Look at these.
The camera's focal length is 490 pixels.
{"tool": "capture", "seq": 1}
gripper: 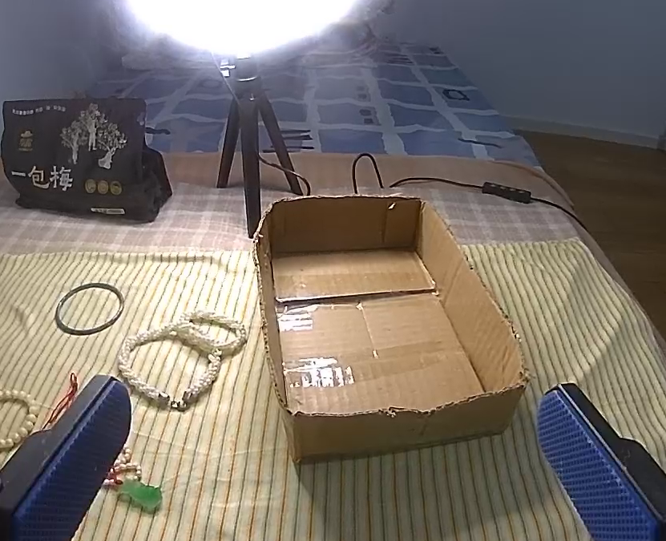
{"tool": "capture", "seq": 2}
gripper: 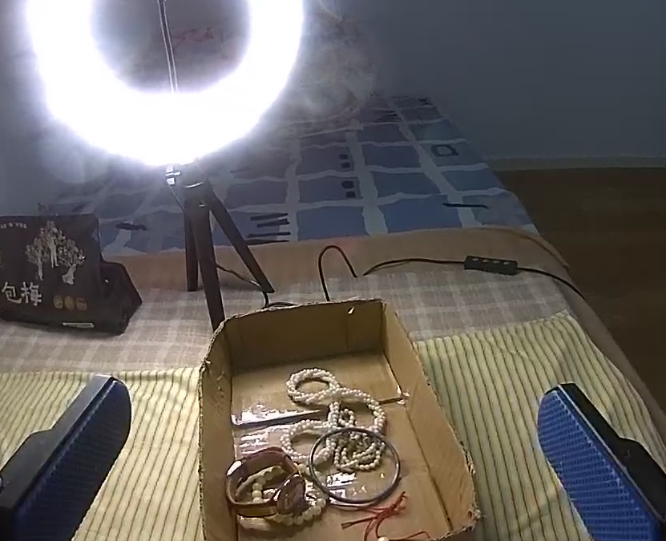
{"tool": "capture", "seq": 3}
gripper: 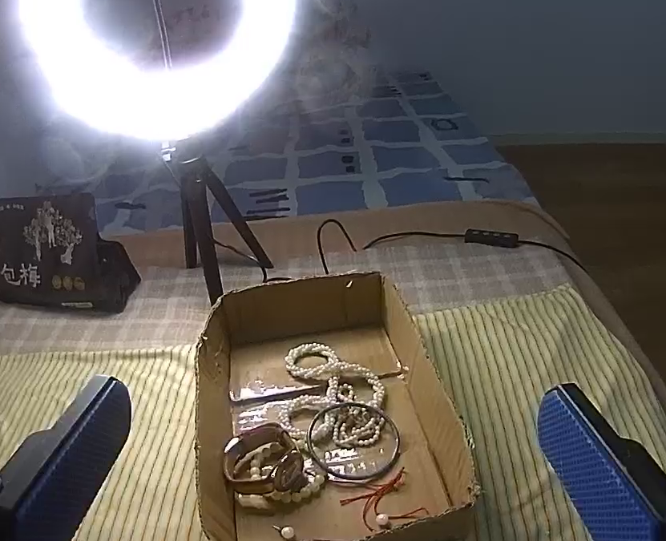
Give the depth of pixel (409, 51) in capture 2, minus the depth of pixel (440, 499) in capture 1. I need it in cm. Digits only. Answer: 128.7
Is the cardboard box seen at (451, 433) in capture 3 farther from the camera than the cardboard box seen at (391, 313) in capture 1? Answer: no
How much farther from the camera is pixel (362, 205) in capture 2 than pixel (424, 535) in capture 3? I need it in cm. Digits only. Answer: 58.8
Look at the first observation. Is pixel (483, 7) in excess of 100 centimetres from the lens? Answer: yes
